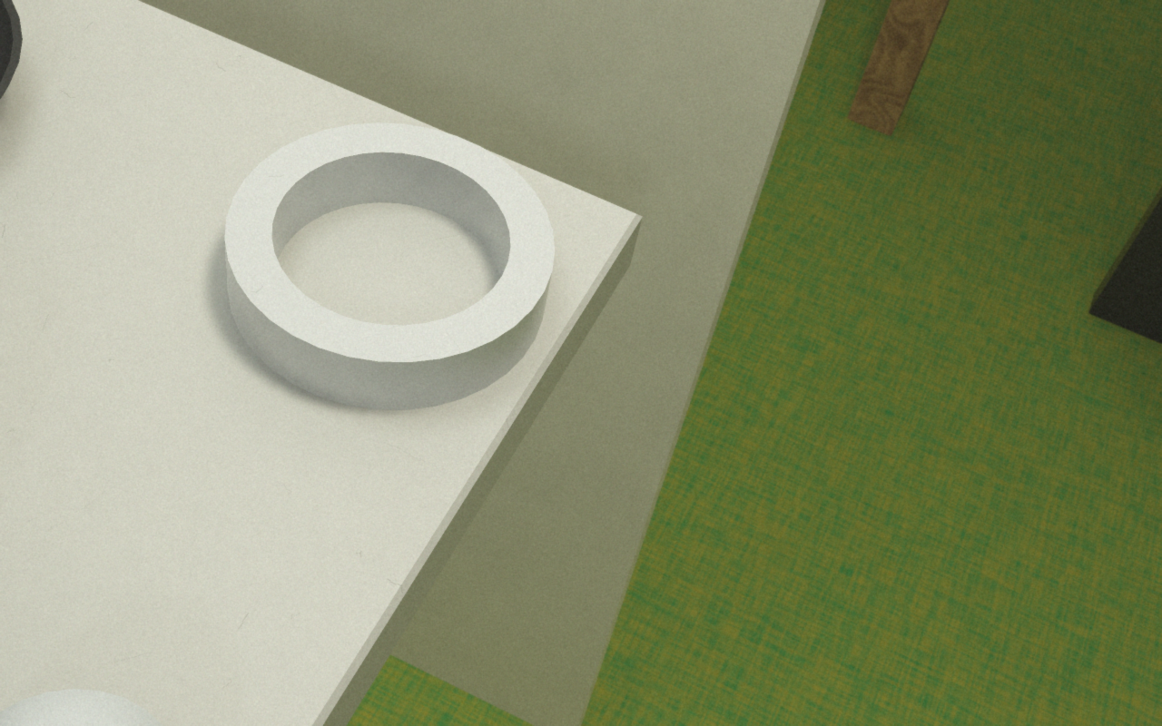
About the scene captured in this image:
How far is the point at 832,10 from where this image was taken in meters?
2.029

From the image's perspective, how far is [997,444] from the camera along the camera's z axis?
1.586 m

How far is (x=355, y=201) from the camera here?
1.678 ft

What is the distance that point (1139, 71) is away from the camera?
80.53 inches

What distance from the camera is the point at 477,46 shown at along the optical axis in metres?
0.786

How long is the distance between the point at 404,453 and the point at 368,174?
0.107 m

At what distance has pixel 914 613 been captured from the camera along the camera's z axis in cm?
143.6

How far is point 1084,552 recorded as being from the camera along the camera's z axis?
59.54 inches

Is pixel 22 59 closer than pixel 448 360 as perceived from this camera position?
No

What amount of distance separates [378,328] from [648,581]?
0.998 m

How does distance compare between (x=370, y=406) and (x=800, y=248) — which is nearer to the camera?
(x=370, y=406)

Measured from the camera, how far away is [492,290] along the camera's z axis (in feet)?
1.526

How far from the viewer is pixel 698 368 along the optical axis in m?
0.899

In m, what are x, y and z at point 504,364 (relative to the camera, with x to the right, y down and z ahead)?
(-0.024, 0.000, 0.470)

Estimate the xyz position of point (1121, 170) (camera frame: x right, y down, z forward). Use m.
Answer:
(0.697, -0.249, 1.905)

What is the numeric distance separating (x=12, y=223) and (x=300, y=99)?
0.372ft

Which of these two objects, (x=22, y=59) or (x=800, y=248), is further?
(x=800, y=248)

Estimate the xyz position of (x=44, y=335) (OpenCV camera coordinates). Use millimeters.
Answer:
(-167, -9, 458)

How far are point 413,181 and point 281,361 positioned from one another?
88 mm

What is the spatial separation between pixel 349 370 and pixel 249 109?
0.139 meters

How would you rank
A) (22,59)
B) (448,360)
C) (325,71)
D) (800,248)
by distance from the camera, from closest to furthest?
1. (448,360)
2. (22,59)
3. (325,71)
4. (800,248)

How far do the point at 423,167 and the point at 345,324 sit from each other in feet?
0.259

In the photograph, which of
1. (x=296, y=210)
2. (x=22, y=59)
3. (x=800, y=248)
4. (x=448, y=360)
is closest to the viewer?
(x=448, y=360)
